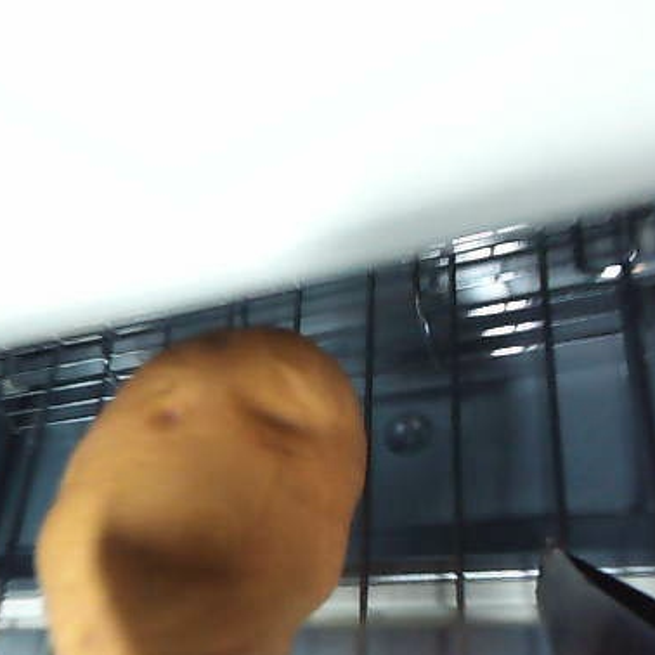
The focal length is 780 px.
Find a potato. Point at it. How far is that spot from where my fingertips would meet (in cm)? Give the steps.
Where the fingertips would meet: pixel (268, 563), depth ≈ 13.4 cm
Potato: pixel (198, 520), depth ≈ 14.9 cm
Ahead = object depth - fingertip depth = 14.9 - 13.4 = 1.5 cm
Right of the fingertips ≈ -1.3 cm
Down from the fingertips ≈ -0.5 cm
Total distance = sqrt(ahead^2 + right^2 + down^2) = sqrt(1.5^2 + (-1.3)^2 + (-0.5)^2) = 2.0 cm
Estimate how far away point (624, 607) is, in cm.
10.8
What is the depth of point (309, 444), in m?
0.158
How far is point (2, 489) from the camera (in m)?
0.324
